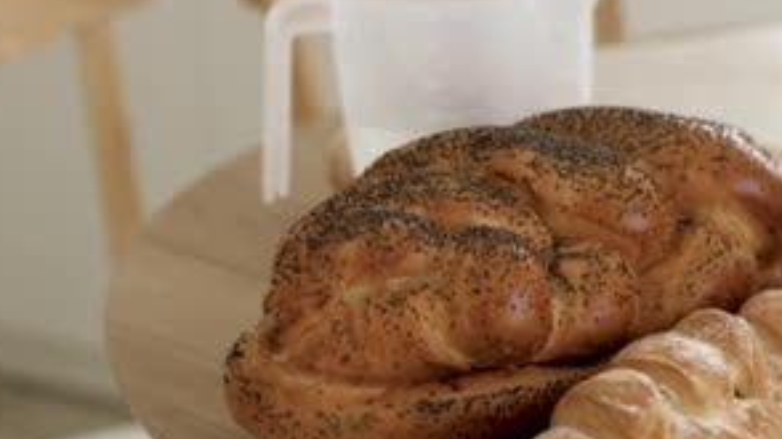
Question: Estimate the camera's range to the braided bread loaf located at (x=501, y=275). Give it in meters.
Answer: 1.175 meters

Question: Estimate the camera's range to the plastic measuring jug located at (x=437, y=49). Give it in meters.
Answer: 1.404 meters

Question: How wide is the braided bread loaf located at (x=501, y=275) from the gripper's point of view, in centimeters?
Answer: 12.4 centimeters

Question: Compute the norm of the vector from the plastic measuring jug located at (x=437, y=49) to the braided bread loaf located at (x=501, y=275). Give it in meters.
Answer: 0.259 meters

